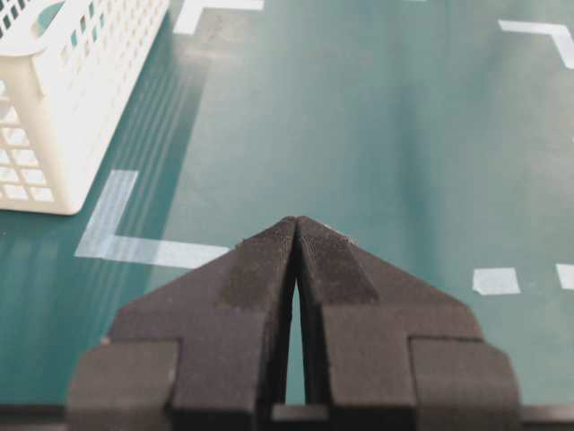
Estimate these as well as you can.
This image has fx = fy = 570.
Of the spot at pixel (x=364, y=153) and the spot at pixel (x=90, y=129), the spot at pixel (x=364, y=153) is lower.
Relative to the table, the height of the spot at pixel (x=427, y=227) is 0 mm.
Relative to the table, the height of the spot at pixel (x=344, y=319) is 205 mm.
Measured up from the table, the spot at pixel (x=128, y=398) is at 206 mm.
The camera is 263 mm above the table.
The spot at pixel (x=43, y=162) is 50 mm above the table.
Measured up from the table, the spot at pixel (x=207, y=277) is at 194 mm.
